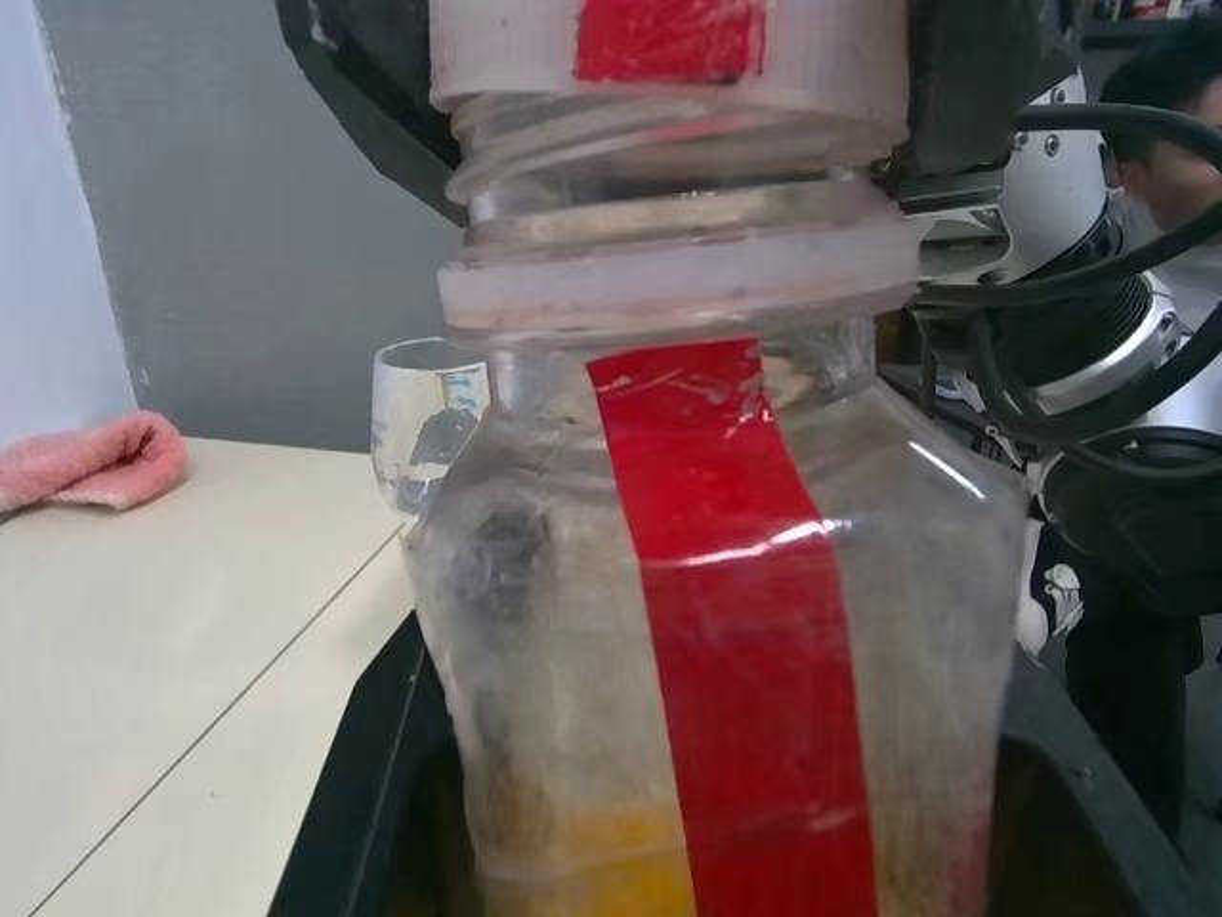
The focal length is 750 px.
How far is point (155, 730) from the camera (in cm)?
34.4
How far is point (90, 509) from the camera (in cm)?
55.1
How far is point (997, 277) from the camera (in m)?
0.233
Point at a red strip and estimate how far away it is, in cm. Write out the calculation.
Location: (631, 39)
Opposite edges: (579, 42), (762, 42)
Size in the image = 762 - 579 = 183 px
Actual size ≈ 1.3 cm
Depth = focal length × actual size / size in the image = 750 × 1.3 / 183 = 5.3 cm
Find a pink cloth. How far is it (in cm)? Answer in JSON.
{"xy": [125, 463], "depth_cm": 58.7}
